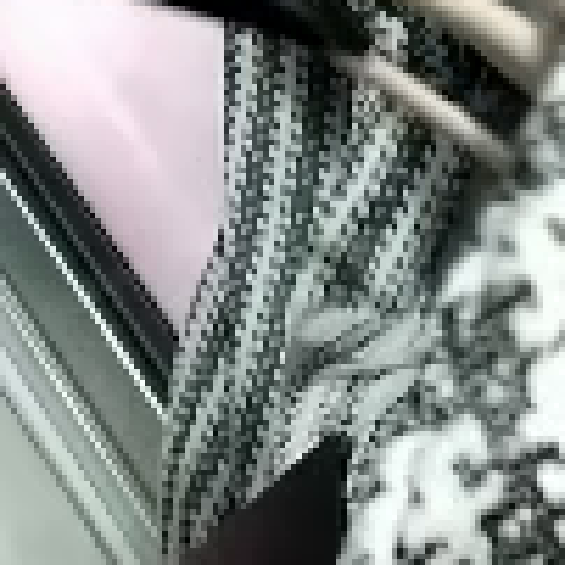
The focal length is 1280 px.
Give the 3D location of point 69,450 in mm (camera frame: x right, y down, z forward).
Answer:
(-82, 65, 495)

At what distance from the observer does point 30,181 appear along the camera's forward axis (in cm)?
51.4

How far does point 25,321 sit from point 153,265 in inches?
2.26

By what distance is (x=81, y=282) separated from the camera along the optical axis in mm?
500

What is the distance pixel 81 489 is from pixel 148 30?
18.1 centimetres

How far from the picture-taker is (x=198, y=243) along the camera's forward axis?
0.49 m

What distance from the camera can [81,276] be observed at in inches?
19.71

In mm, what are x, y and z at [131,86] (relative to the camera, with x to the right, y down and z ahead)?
(-60, -77, 504)

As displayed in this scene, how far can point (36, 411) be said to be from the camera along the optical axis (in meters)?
0.50

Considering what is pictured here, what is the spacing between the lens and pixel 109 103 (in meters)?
0.51

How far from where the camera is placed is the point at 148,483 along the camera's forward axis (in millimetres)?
481

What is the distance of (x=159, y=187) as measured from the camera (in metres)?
0.50

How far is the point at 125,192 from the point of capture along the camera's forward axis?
1.652 ft

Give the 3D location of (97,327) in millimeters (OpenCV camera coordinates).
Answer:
(-71, 17, 494)
